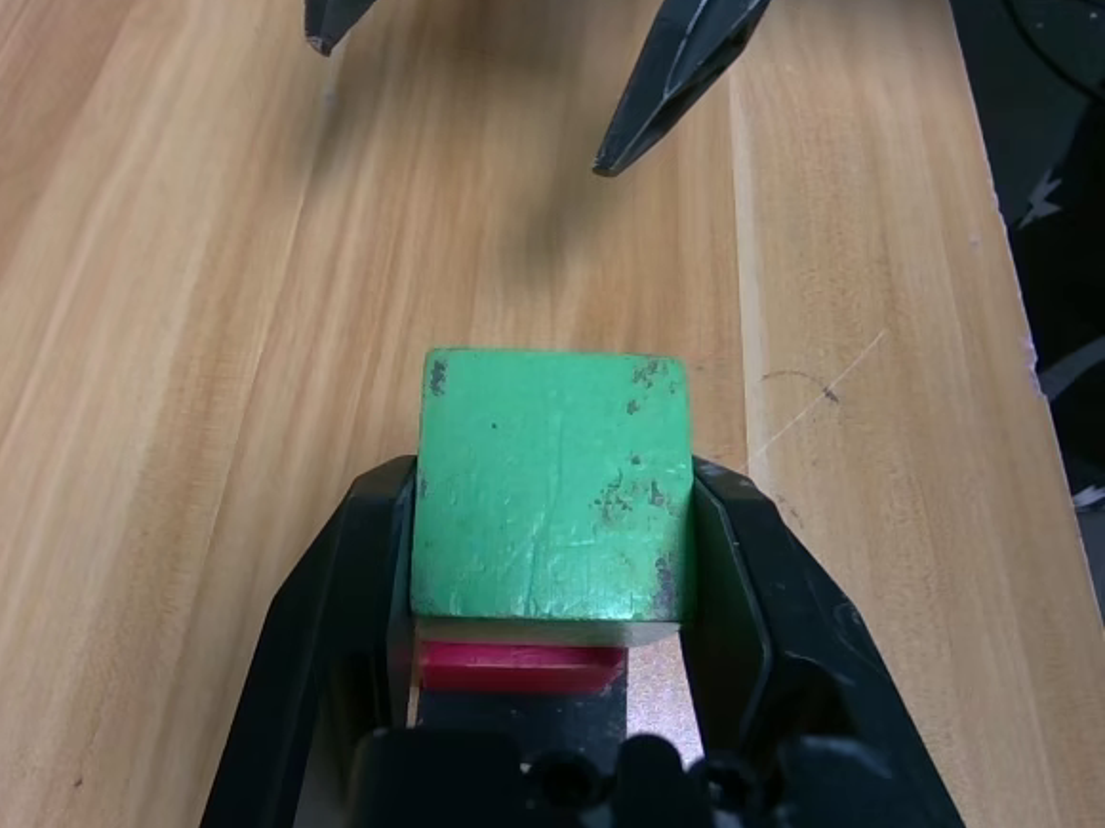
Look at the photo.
[request] i need the depth for the green block @ (549, 488)
(A) 0.052 metres
(B) 0.107 metres
(C) 0.459 metres
(D) 0.222 metres
[reply] (B) 0.107 metres
[request] Set the gripper width for the green block @ (549, 488): how wide is it?
(A) 0.039 metres
(B) 0.064 metres
(C) 0.106 metres
[reply] (A) 0.039 metres
